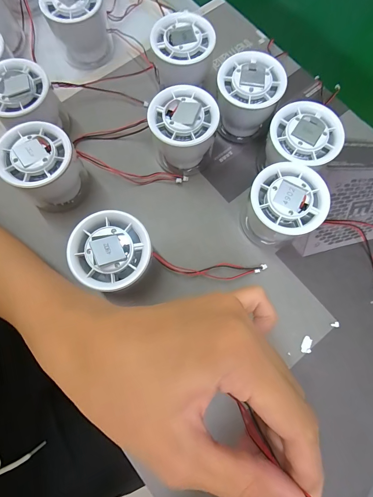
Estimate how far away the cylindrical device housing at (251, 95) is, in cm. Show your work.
Opposite edges: (244, 51), (244, 140)
True size ≈ 8.3 cm
Apparent size = 140 − 51 = 89 px
Focal length ≈ 270 px
Distance from the camera = focal length × true size / apparent size = 270 × 8.3 / 89 = 25.2 cm
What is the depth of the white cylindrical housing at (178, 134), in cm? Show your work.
Opposite edges: (182, 84), (182, 174)
True size ≈ 8.0 cm
Apparent size = 174 − 84 = 90 px
Distance from the camera = focal length × true size / apparent size = 270 × 8.0 / 90 = 24.0 cm
